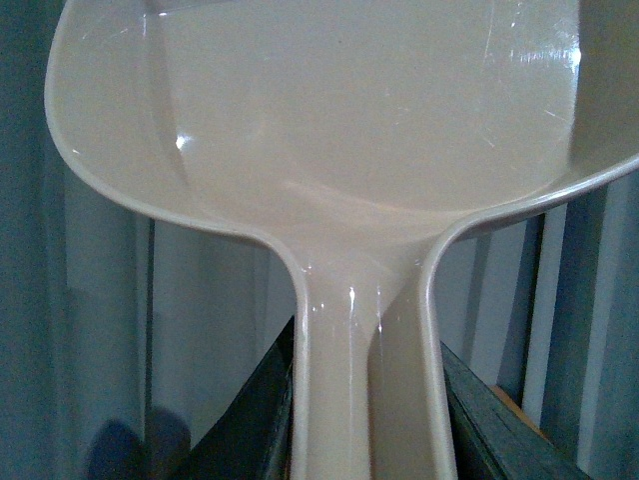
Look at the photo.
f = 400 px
Seen from the camera, the dustpan at (348, 121) lies at a depth of 170 millimetres.
The z-distance from the camera to pixel (196, 278) is 637 millimetres.
The camera sees pixel (606, 366) at a depth of 675 millimetres.
Comparing how far pixel (483, 33) and pixel (506, 217) are from the camera, the farther is pixel (483, 33).
Going straight from pixel (524, 137) to the dustpan at (348, 121) covers 70 millimetres.
